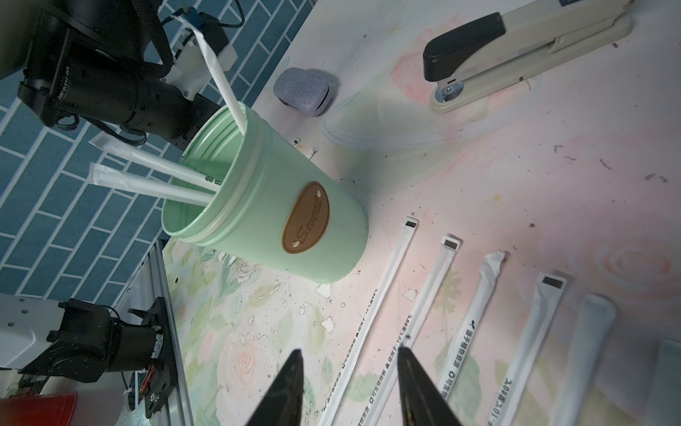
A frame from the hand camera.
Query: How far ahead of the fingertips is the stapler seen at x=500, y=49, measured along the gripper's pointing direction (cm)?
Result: 18.5
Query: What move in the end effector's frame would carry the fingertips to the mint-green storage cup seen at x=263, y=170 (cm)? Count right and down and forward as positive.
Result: [-5.4, -4.5, +9.2]
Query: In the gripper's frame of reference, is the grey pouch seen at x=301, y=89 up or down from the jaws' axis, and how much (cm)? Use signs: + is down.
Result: -9.3
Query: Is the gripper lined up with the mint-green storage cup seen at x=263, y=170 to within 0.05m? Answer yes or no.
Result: No.
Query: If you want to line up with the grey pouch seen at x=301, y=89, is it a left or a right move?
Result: left
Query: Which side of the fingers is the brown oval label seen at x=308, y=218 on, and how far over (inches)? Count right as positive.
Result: -1.2
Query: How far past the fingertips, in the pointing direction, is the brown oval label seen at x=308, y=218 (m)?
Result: 0.111
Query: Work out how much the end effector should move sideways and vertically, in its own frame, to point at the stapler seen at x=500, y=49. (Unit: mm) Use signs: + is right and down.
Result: [+133, -119]
